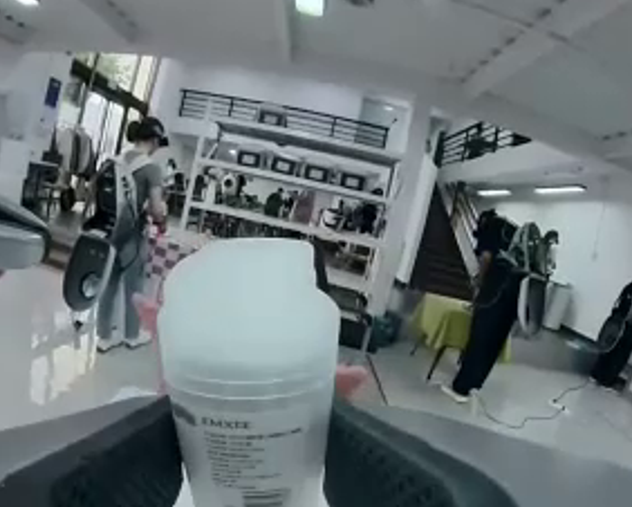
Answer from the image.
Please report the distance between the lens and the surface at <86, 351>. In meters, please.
It's about 1.963m away.
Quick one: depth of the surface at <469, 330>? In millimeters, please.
The depth is 2805mm.
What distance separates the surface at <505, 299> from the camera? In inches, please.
It's roughly 100.6in from the lens.
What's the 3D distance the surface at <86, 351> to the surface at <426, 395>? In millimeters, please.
About 2638mm apart.
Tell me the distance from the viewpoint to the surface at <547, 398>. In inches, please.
Around 122.7in.
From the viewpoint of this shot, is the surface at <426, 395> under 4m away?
yes
